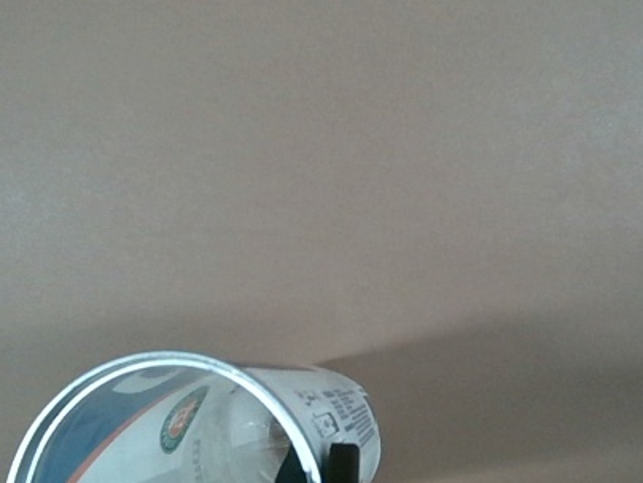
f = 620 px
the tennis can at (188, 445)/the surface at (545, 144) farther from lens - The surface at (545, 144)
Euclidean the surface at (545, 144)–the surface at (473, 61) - 58 mm
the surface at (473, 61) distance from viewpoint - 325 mm
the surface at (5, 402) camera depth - 366 mm
